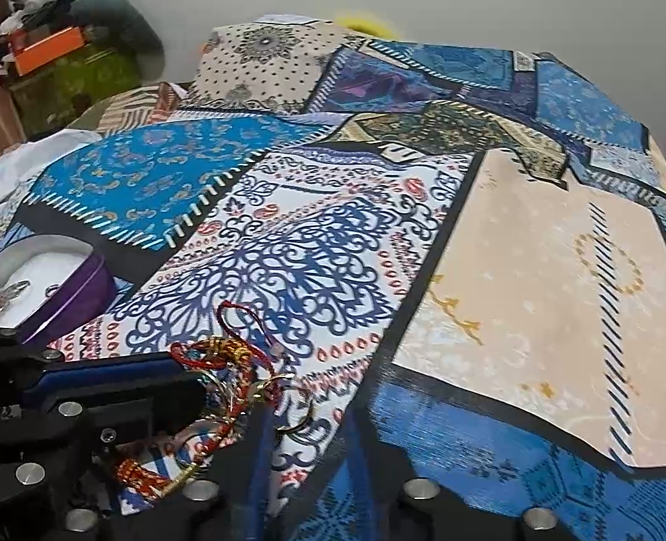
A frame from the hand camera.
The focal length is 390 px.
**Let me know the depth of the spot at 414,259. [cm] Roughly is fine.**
That's 18cm.

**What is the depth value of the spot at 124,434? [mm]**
Somewhere near 93mm.

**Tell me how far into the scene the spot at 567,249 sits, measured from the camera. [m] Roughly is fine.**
Approximately 0.21m.

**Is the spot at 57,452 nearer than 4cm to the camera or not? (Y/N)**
N

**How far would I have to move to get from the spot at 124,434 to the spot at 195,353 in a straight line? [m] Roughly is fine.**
0.05m or so.

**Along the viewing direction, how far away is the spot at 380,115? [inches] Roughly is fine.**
Roughly 17in.

